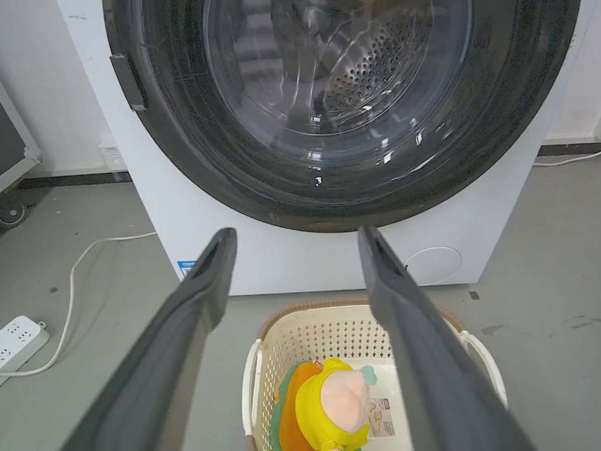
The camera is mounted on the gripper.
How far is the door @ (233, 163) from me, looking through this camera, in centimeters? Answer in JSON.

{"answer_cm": 41.0}

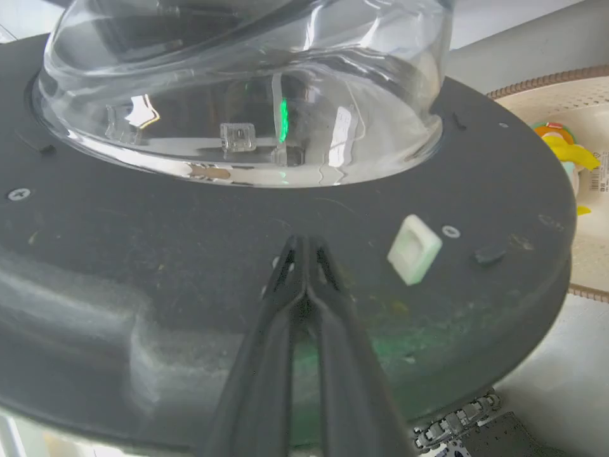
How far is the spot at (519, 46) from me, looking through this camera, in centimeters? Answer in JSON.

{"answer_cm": 50.0}

